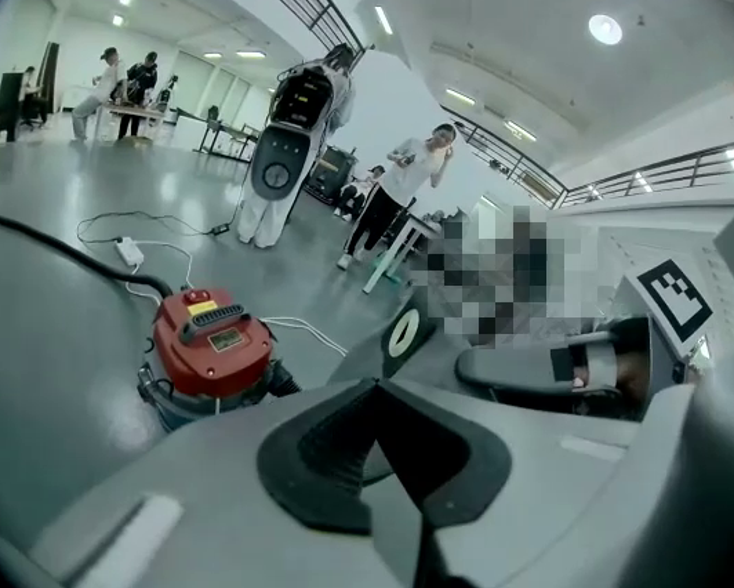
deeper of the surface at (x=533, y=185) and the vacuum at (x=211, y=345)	the surface at (x=533, y=185)
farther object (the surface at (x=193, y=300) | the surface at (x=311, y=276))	the surface at (x=311, y=276)
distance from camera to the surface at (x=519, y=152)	3.8 m
